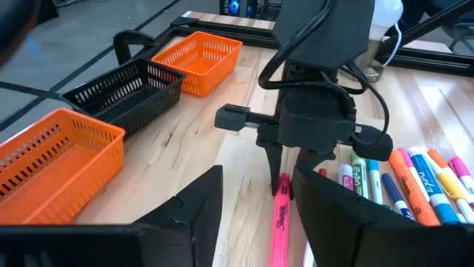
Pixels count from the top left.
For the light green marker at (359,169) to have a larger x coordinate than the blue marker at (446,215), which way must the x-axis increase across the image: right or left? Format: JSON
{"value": "left"}
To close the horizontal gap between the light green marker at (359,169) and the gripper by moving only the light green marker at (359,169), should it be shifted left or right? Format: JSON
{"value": "left"}
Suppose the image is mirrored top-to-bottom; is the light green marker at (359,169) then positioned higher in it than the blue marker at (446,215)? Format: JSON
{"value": "no"}
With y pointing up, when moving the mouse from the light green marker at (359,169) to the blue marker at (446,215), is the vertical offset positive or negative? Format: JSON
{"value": "negative"}
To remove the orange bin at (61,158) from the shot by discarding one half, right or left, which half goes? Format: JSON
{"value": "left"}
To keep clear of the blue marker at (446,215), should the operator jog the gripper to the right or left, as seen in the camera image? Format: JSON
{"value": "left"}
